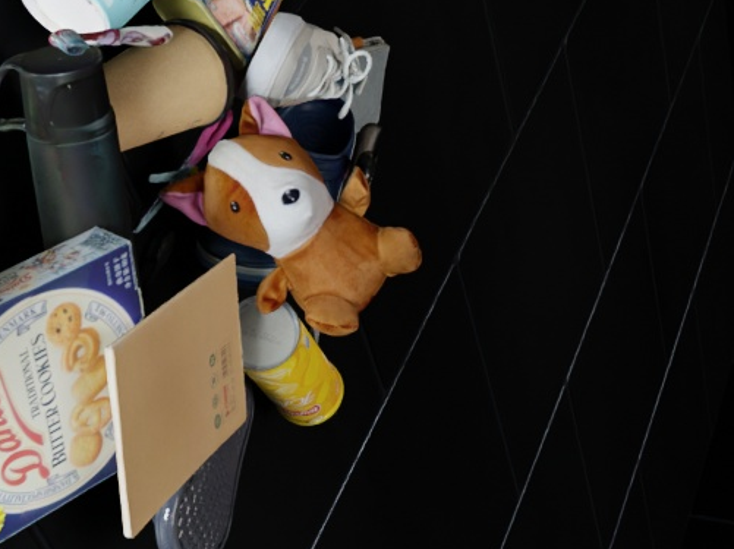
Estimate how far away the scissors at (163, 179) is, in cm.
113.5
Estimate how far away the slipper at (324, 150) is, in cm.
123.0
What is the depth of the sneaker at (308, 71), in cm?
120.1
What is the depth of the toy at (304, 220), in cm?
111.0
